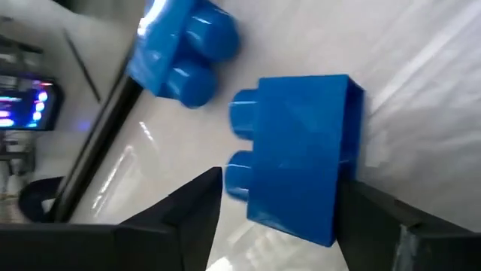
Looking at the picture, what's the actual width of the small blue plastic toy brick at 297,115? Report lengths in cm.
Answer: 5.2
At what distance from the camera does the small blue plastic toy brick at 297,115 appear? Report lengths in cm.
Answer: 8.9
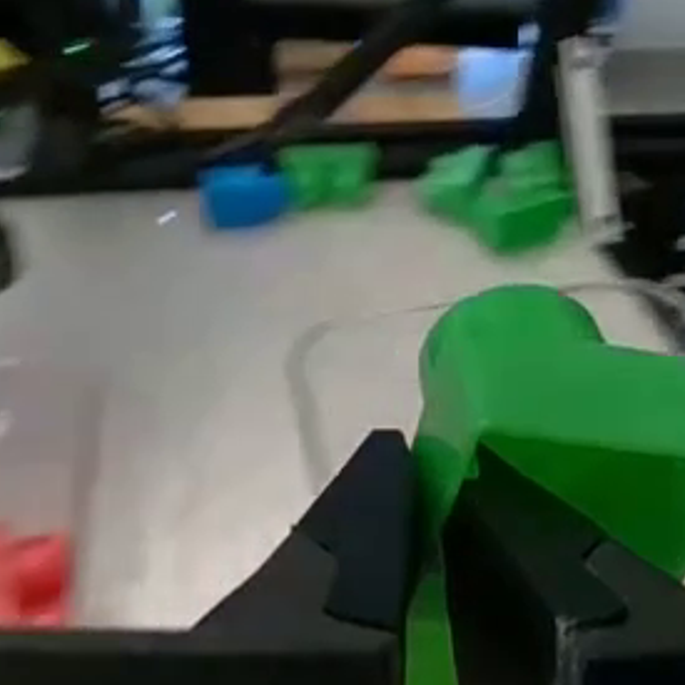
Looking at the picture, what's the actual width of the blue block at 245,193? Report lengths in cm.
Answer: 4.2
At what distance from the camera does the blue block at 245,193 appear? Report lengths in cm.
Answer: 54.7
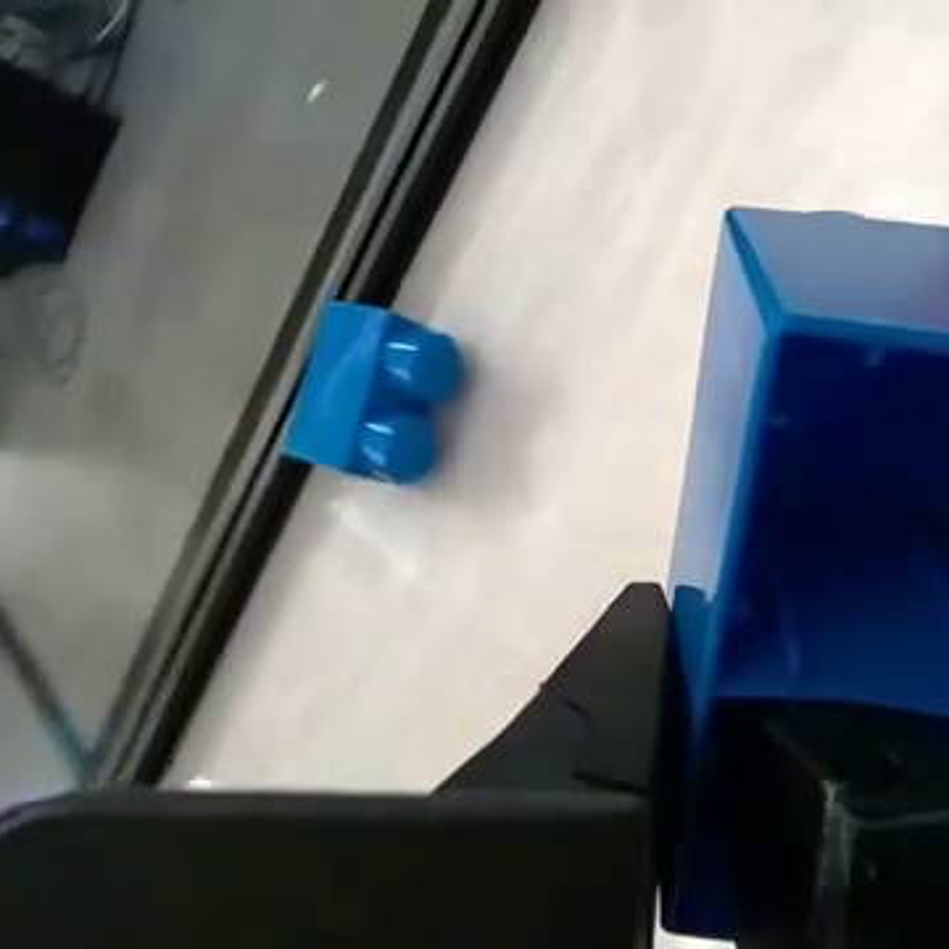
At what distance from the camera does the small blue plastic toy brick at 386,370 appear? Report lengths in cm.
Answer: 31.2
